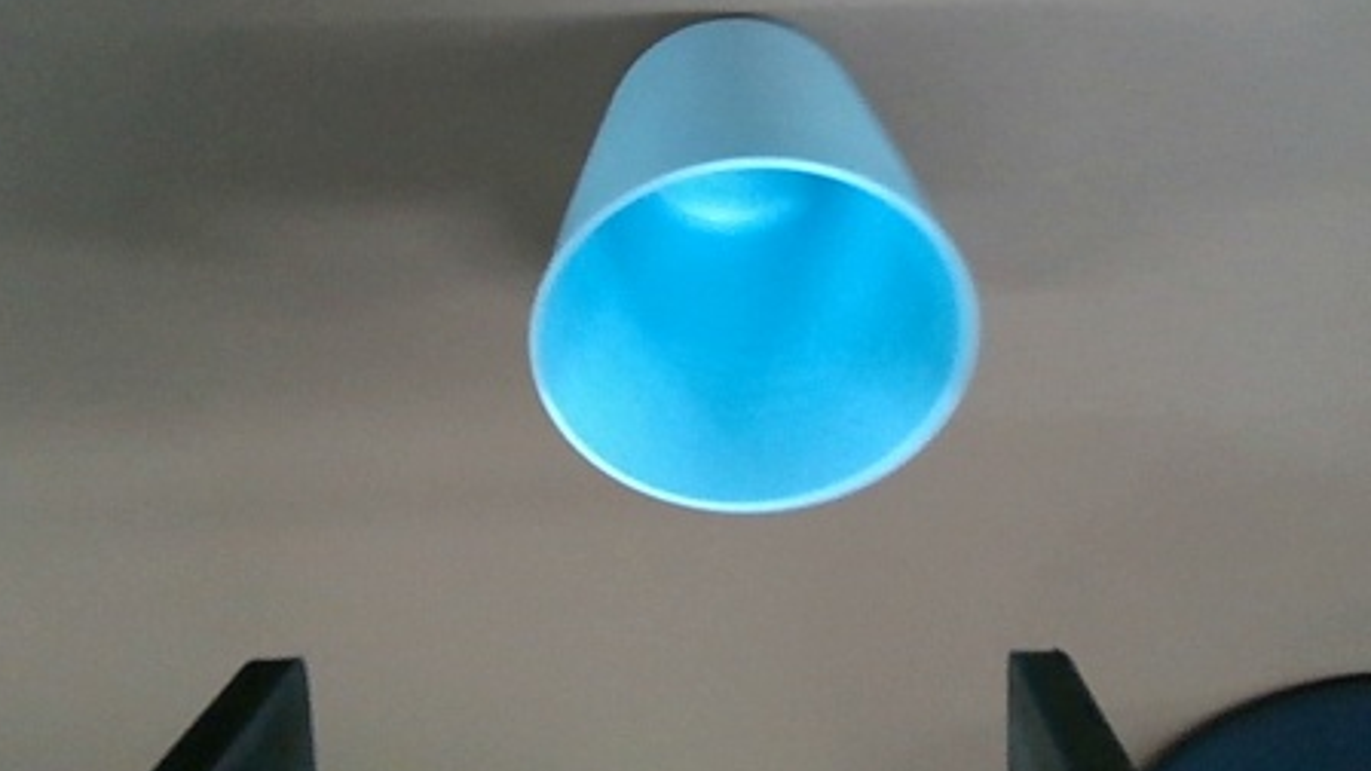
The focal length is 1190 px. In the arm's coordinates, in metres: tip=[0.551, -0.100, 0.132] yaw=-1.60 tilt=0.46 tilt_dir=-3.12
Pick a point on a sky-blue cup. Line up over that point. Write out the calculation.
Sky-blue cup: at (757, 307)
Going straight down, the gripper lands at: (674, 185)
Offset right in the image ≈ 0.018 m
Offset up in the image ≈ -0.014 m
Image right, in the arm's axes = (cos(yaw), sin(yaw)) = (cos(-1.60), sin(-1.60)) = (-0.029, -1.000)
Image up, in the arm's axes = (-sin(yaw), cos(yaw)) = (1.000, -0.029)
Move = offset right · image right + offset up · image up = 0.018 · (-0.029, -1.000) + (-0.014) · (1.000, -0.029) = (-0.015, -0.018) m
Goal = tip + move = (0.551, -0.100) + (-0.015, -0.018) = (0.536, -0.118) m
Length of the move = √((-0.015)² + (-0.018)²) = 0.023 m
Lined up before moving (within 0.02 m)? 0.023 ≥ 0.02, so no
